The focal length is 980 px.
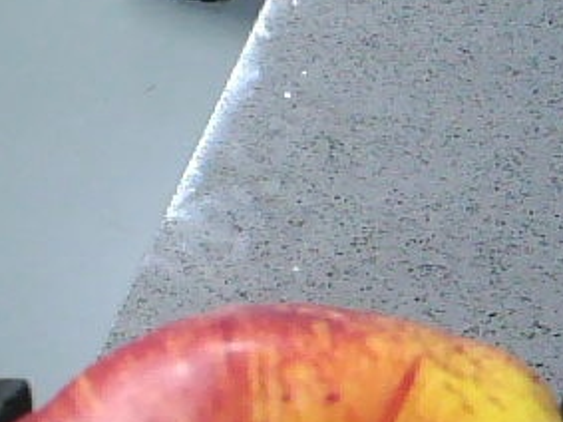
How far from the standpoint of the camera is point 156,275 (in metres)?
0.506

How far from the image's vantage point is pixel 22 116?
1.802 meters

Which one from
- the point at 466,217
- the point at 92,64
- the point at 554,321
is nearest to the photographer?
the point at 554,321

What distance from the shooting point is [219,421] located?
0.091m

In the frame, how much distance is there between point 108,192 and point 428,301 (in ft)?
4.091

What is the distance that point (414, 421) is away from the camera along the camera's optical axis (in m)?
0.093

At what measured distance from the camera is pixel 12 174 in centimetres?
171.2

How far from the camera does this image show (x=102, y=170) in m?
1.712

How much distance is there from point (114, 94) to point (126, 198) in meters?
0.257

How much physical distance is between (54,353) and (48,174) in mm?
365

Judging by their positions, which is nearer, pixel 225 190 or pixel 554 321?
pixel 554 321

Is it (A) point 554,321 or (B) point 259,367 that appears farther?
(A) point 554,321

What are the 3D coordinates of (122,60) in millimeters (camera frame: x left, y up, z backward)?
(306, 289, -1890)

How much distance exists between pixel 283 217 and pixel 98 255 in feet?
3.635

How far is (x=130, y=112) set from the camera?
180.0 centimetres

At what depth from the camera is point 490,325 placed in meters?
0.478

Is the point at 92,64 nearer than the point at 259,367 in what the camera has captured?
No

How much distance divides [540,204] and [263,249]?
5.97 inches

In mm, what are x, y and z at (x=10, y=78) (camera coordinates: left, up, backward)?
(511, 251, -1868)

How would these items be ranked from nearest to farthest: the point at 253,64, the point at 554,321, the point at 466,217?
1. the point at 554,321
2. the point at 466,217
3. the point at 253,64

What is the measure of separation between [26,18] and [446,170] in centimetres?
159.2

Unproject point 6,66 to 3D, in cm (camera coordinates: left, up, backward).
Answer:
(52.4, 27.6, -188.8)

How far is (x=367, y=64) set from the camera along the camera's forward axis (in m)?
0.605
